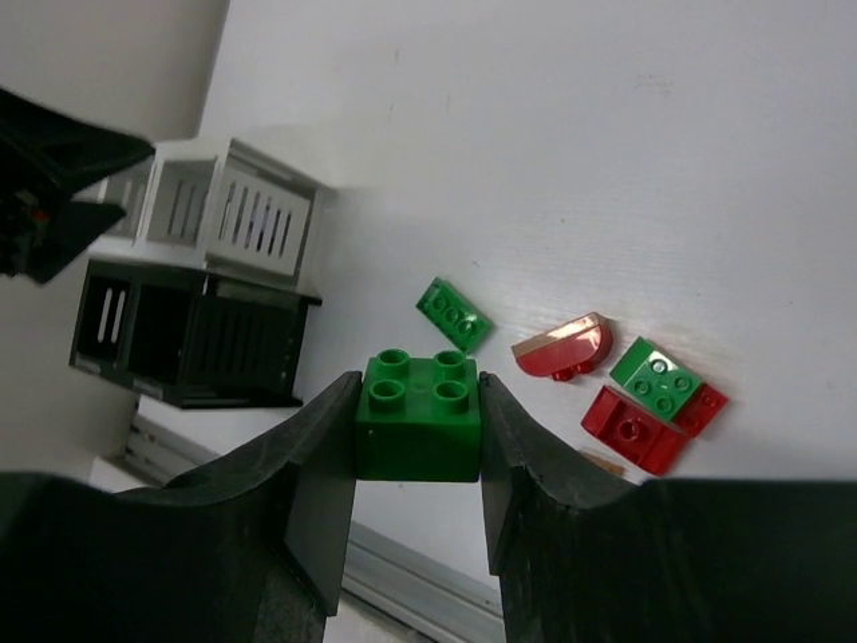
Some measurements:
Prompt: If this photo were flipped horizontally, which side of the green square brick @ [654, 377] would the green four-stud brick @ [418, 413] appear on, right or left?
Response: right

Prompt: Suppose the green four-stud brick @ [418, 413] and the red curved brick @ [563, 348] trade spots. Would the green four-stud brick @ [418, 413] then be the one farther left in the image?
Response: no

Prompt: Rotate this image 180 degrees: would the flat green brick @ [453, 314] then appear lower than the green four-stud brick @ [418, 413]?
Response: yes

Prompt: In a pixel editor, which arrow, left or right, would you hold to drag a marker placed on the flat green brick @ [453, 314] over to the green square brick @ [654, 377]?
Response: right

